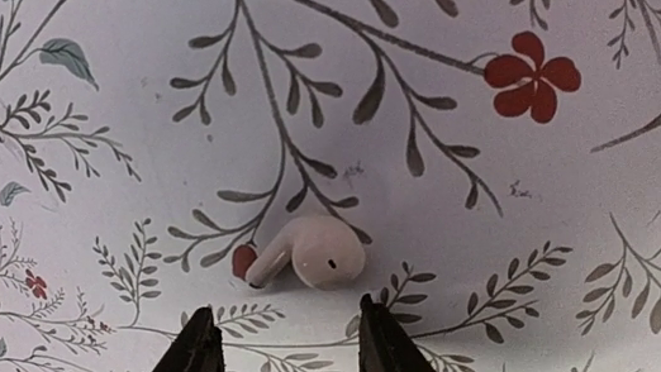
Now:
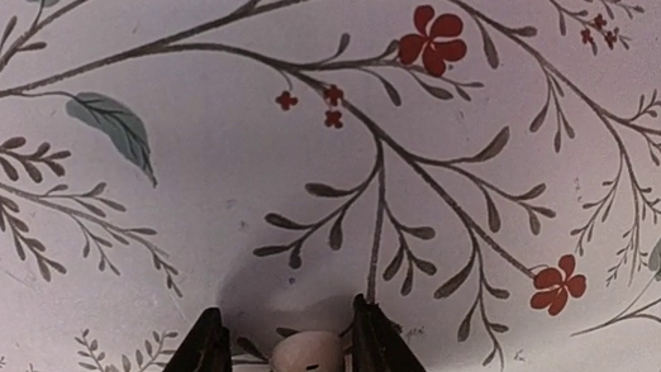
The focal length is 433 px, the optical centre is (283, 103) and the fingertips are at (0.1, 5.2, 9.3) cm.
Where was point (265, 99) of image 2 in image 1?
out of view
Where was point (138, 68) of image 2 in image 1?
[68, 9]
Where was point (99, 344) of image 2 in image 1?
[108, 249]
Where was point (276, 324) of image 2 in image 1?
[215, 186]
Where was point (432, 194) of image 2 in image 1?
[300, 8]
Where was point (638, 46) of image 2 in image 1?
out of view
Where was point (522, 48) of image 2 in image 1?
out of view
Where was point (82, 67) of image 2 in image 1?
[41, 26]
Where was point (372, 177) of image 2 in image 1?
[237, 13]
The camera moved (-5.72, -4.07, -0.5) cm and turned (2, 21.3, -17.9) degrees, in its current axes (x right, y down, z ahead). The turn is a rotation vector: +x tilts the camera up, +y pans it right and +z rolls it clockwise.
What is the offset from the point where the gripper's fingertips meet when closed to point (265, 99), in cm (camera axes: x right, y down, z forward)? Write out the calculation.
Same point in image 1: out of view, so can't triangulate
Depth ~ 9.1 cm
Right of the camera = (x - centre x) * depth / focal length = (265 - 283) * 9.1 / 433 = -0.4 cm
Down from the camera = (y - centre y) * depth / focal length = (99 - 103) * 9.1 / 433 = -0.1 cm
From the fingertips = (right, down, depth) - fingertips = (-0.4, -0.1, 9.1) - (0.1, 5.2, 9.3) = (-0.5, -5.3, -0.2) cm
Between the fingers? no
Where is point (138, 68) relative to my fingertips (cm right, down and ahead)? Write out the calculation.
Same point in image 1: (68, 9)
Lens distortion: too large to triangulate
Depth ~ 9.1 cm
Right of the camera ~ -3.2 cm
Down from the camera ~ -0.8 cm
From the fingertips = (right, down, depth) - fingertips = (-3.2, -0.8, 9.1) - (0.1, 5.2, 9.3) = (-3.3, -6.0, -0.2) cm
Between the fingers? no
